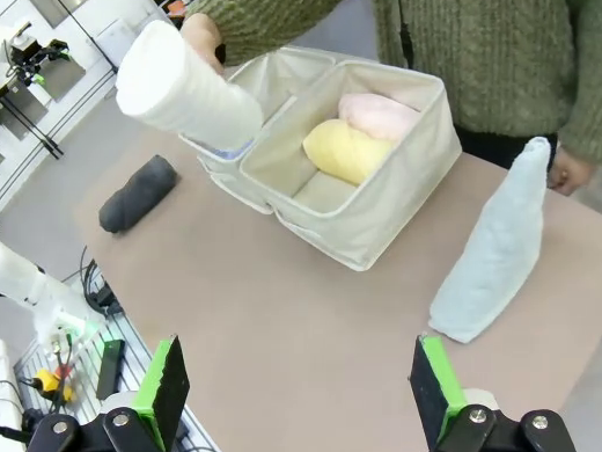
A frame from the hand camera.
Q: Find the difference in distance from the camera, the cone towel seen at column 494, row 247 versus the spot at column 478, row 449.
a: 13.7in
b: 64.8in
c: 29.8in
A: a
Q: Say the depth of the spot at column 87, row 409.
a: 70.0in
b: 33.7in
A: b
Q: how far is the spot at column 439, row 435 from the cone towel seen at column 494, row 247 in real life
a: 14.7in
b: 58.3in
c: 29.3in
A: a
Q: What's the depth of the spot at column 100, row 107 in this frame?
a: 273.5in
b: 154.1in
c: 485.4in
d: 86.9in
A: b
